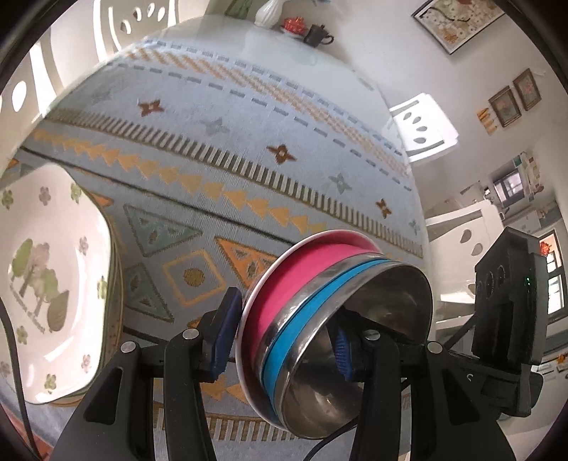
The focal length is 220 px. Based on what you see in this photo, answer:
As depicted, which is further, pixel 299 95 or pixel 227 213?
pixel 299 95

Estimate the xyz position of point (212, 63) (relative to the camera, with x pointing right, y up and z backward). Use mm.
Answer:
(-136, 339, -309)

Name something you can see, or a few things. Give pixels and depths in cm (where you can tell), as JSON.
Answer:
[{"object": "glossy white floral plate", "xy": [53, 279]}, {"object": "woven pale-blue cloth", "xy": [220, 149], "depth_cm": 24.3}]

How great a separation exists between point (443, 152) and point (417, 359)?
72.3 centimetres

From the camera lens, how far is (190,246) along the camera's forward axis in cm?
18.9

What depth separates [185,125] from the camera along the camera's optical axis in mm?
233

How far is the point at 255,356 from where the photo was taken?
0.088 metres

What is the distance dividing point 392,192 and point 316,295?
0.381m

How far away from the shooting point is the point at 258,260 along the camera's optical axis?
21.5 cm

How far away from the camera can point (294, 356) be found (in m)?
0.074

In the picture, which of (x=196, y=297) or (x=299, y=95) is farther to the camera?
(x=299, y=95)

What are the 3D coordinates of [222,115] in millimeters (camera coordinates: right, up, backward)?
(-84, 172, -266)

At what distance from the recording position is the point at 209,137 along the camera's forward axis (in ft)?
0.795

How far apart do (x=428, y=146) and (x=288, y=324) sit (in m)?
0.763

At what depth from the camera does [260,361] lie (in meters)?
0.084

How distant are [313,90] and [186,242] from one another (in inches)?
17.24

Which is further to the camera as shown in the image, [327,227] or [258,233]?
[327,227]

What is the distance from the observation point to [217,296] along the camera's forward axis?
7.24 inches
